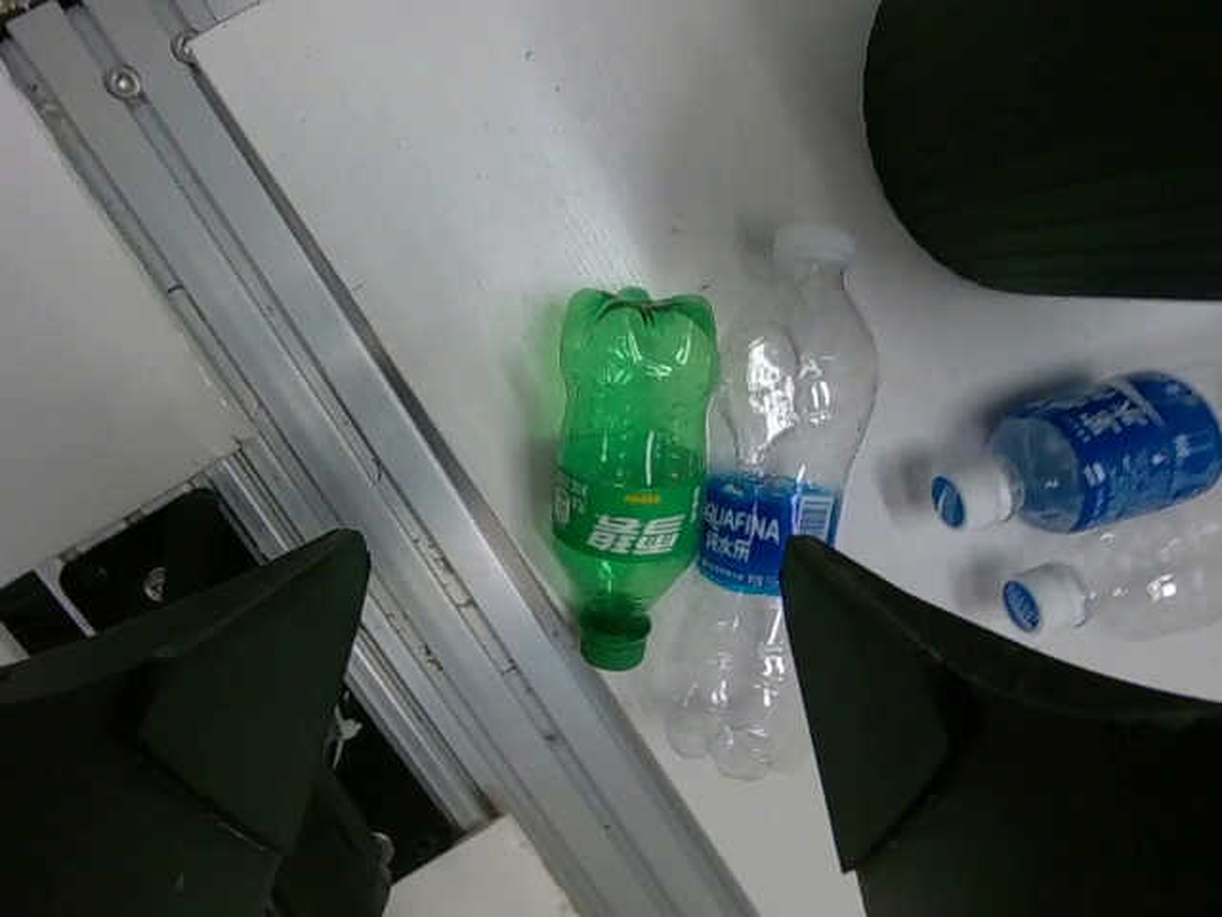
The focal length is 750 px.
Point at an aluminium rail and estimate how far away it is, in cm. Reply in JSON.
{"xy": [384, 497], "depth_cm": 33.2}
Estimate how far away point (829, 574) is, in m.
0.120
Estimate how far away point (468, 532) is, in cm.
33.7
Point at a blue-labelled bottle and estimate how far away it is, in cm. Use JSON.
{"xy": [1098, 449], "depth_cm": 31.7}
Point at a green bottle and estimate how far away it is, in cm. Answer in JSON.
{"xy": [631, 480], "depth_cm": 28.1}
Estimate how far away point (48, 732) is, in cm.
6.6
